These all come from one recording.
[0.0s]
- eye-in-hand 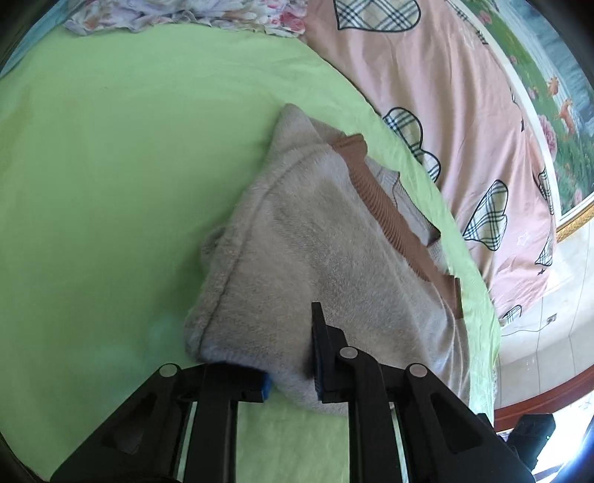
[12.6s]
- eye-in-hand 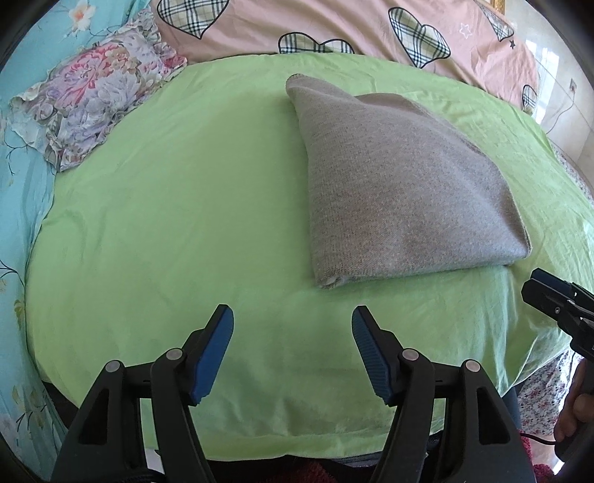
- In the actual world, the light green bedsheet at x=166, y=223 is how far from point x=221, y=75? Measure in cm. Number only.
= 39.7
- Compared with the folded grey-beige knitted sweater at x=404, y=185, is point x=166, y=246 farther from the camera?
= yep
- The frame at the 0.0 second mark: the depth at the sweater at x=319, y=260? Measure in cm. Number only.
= 12.7
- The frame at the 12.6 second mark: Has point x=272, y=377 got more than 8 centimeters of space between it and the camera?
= yep
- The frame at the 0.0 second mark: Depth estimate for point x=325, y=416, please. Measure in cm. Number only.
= 11.5
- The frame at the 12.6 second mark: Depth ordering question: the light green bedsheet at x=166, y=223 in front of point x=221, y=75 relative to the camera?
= yep
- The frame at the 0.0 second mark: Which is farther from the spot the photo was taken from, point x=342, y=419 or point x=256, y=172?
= point x=256, y=172
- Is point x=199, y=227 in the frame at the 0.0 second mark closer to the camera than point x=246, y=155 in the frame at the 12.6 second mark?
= yep
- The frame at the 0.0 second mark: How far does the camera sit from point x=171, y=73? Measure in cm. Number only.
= 13.6
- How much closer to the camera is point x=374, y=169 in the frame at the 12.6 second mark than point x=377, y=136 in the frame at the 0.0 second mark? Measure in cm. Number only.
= 20.5
